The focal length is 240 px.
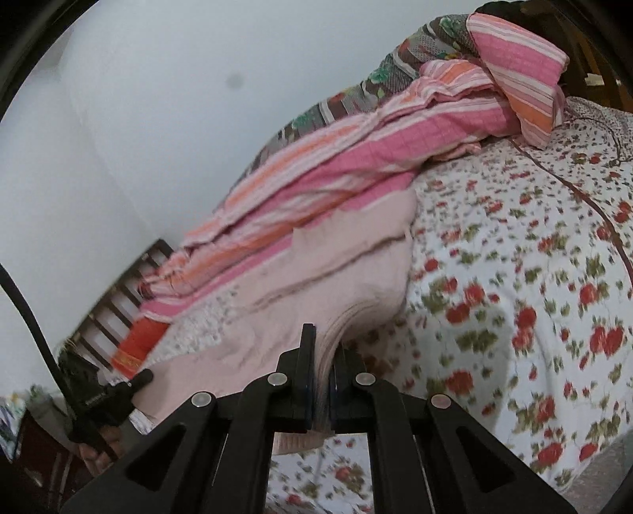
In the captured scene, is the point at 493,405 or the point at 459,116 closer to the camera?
the point at 493,405

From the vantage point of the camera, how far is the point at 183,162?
96.2cm

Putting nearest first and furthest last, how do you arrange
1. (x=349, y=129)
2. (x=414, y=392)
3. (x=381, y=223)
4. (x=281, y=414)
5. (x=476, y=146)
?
1. (x=281, y=414)
2. (x=414, y=392)
3. (x=381, y=223)
4. (x=476, y=146)
5. (x=349, y=129)

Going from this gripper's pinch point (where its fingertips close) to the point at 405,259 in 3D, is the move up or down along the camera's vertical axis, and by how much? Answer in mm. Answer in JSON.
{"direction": "up", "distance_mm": 49}

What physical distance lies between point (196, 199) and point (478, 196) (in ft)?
3.908

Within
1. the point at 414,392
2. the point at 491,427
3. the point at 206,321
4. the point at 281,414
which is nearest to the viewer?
the point at 281,414

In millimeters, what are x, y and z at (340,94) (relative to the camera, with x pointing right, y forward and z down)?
(54, 577, -510)

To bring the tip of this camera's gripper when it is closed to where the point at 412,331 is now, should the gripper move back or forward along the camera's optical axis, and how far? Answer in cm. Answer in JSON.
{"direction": "forward", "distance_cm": 7.4}

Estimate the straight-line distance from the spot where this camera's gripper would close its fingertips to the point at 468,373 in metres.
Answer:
0.119

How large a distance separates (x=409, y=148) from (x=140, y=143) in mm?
1316

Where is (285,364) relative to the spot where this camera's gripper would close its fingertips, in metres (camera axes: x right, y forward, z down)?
(-0.015, -0.038, 0.001)

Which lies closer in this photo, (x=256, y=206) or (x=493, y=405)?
(x=493, y=405)

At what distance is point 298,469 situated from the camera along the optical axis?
0.191 meters

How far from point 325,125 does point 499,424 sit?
69.1cm

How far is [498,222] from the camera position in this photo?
220 mm

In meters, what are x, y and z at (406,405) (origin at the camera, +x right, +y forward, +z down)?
(0.028, 0.068, 0.044)

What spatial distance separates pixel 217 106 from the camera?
0.781 m

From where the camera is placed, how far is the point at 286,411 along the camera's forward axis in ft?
0.220

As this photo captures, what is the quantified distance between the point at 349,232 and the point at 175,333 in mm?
710

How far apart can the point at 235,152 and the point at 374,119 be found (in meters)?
0.666

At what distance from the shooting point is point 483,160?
1.204 ft

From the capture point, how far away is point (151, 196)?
1104 mm

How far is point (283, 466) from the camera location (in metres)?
0.202

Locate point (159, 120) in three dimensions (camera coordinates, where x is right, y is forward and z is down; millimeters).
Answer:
(-795, 829, -730)

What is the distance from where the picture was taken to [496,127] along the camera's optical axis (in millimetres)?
358

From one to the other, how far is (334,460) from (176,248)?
1.483 m

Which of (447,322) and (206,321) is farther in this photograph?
(206,321)
